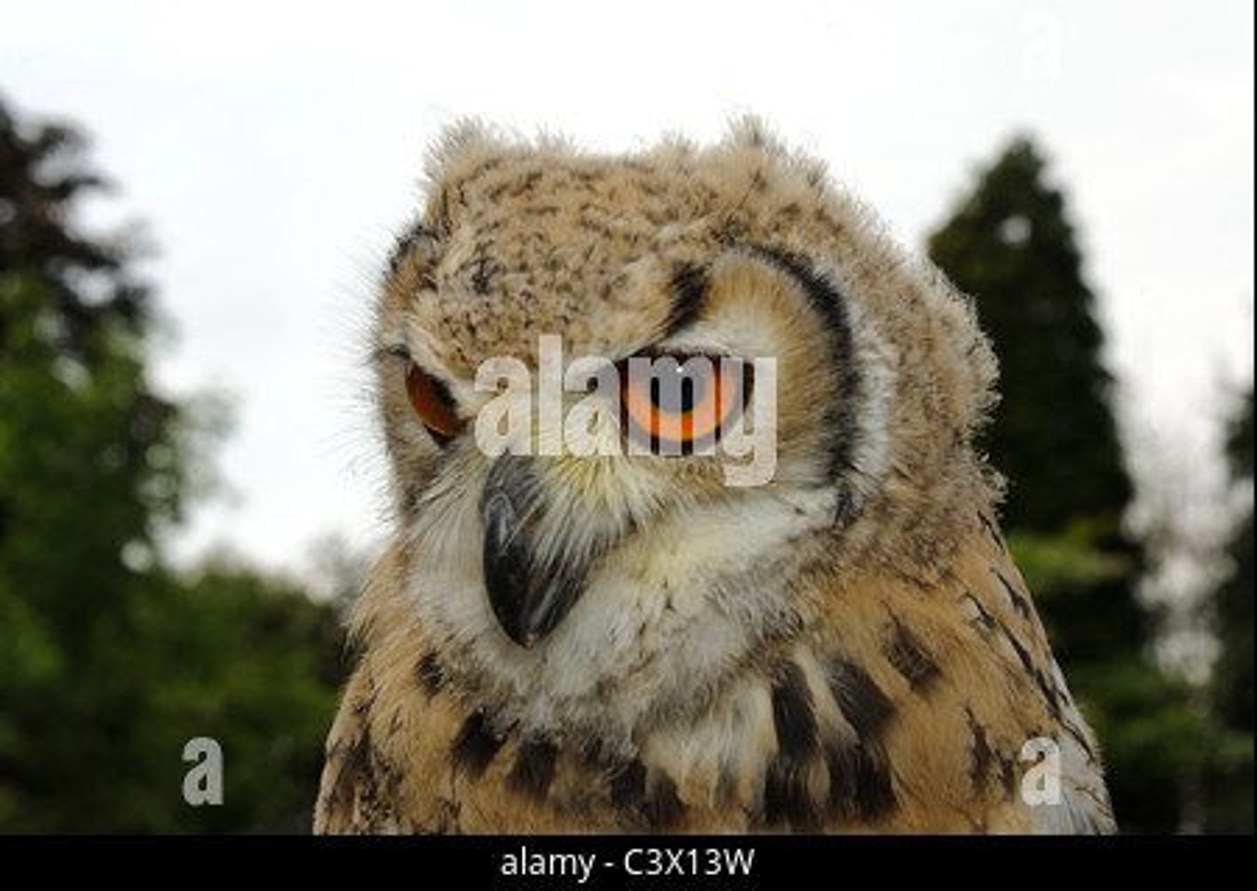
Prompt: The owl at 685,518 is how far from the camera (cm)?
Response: 36.1 cm or so.

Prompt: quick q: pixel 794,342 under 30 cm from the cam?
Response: No.

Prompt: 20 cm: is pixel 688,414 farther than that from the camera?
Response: Yes.

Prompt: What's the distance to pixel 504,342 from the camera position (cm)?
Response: I'd say 35.1 cm.

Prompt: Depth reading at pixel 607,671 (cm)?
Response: I'd say 36.3 cm.

